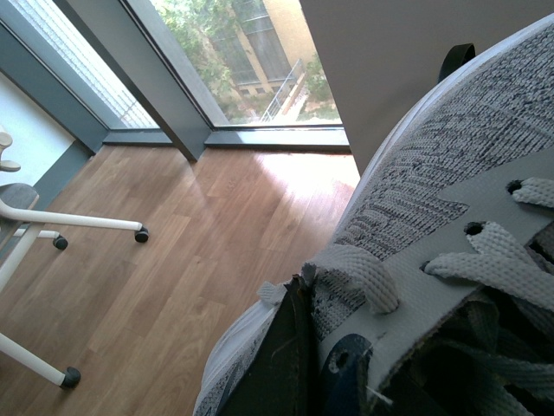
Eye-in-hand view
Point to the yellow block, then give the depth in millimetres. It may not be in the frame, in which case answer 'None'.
None
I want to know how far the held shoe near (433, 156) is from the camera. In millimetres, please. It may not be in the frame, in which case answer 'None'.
99
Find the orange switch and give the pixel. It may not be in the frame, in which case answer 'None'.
None
